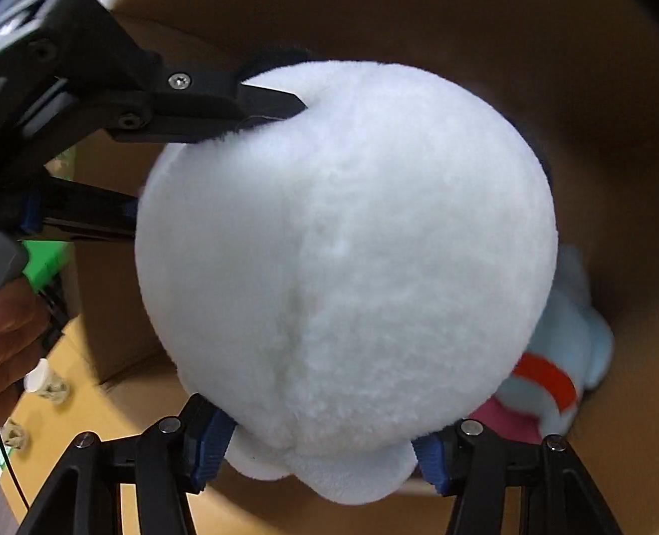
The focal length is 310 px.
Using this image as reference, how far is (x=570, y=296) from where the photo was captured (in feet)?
0.639

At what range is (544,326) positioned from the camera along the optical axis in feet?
0.607

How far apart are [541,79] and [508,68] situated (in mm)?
31

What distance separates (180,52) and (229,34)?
4.6 cm

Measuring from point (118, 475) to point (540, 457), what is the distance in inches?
4.68

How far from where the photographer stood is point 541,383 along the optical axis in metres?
0.171

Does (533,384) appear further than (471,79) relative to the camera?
No

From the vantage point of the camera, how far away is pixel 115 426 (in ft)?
1.095

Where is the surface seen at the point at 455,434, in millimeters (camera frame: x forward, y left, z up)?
(76, -37, -48)

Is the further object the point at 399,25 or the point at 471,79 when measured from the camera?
the point at 471,79

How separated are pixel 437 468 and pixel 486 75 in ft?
0.968

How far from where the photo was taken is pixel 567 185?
26.7cm

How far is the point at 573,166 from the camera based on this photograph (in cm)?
25.8

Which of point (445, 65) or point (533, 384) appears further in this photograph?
point (445, 65)

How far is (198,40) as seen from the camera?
0.200m

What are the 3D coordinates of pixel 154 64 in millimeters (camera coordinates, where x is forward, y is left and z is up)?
(45, 35, 42)

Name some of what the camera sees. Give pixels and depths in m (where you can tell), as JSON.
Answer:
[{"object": "yellow wooden desk", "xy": [82, 418], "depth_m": 0.337}, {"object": "light blue plush", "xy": [565, 351], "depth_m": 0.169}, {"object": "box", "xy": [619, 135]}]

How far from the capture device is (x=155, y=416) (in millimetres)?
205
